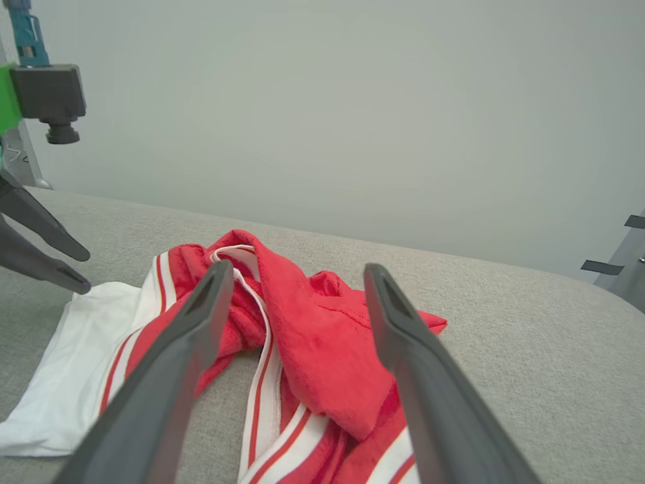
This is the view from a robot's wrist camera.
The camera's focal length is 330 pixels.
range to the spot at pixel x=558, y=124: 506 millimetres
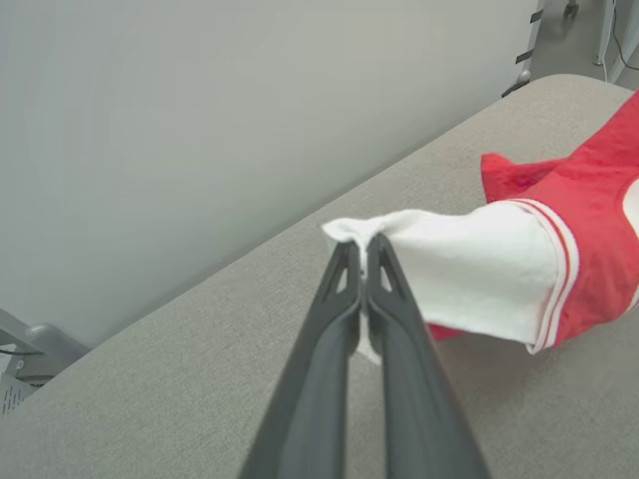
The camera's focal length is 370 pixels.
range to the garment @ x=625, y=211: 194 millimetres
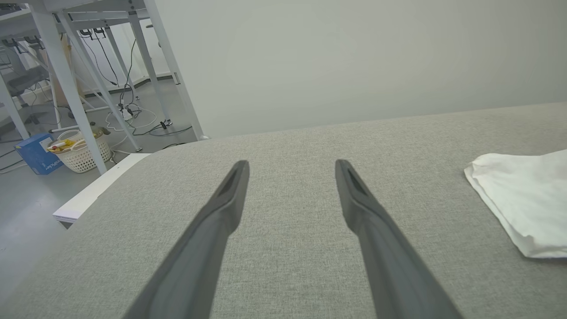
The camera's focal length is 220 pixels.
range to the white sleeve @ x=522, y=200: 206 millimetres
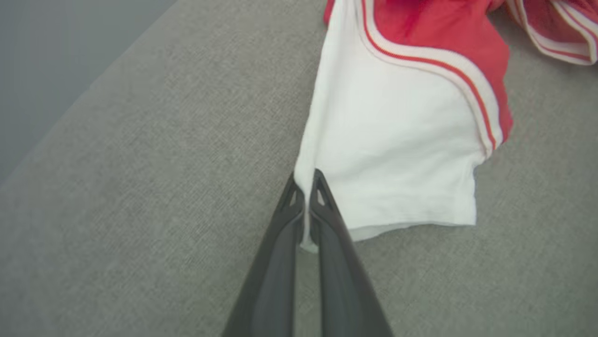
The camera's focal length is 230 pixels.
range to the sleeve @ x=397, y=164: 132 millimetres
